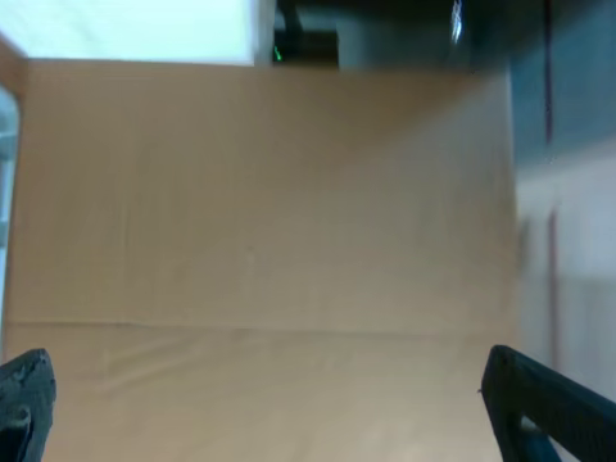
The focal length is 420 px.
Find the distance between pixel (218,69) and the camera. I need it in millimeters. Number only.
653
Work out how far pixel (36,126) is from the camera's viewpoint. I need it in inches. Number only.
24.2
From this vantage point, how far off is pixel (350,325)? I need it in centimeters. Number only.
63.7
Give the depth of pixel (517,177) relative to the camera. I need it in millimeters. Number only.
697
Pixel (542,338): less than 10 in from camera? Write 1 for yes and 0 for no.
0
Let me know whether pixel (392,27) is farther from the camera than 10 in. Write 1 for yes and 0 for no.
1
